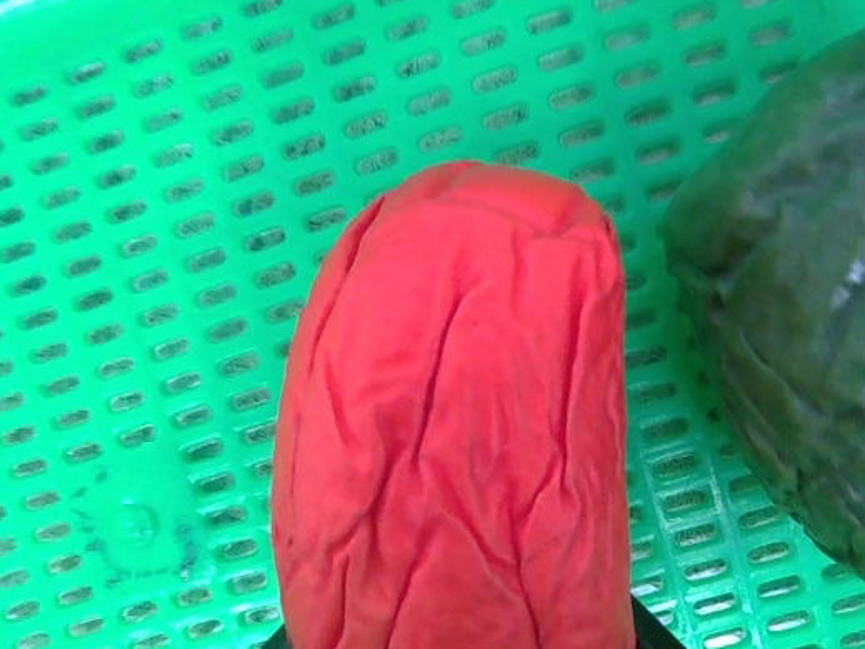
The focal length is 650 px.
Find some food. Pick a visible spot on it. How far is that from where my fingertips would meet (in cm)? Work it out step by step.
Where the fingertips would meet: pixel (473, 623), depth ≈ 9.5 cm
Food: pixel (450, 493), depth ≈ 6.7 cm
Ahead = object depth − fingertip depth = 6.7 − 9.5 = -2.8 cm
Right of the fingertips ≈ -0.3 cm
Down from the fingertips ≈ -2.4 cm
Distance = √(ahead² + right² + down²) = √((-2.8)² + (-0.3)² + (-2.4)²) = 3.7 cm
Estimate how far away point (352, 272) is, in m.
0.072
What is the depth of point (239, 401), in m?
0.121
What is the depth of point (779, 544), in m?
0.116
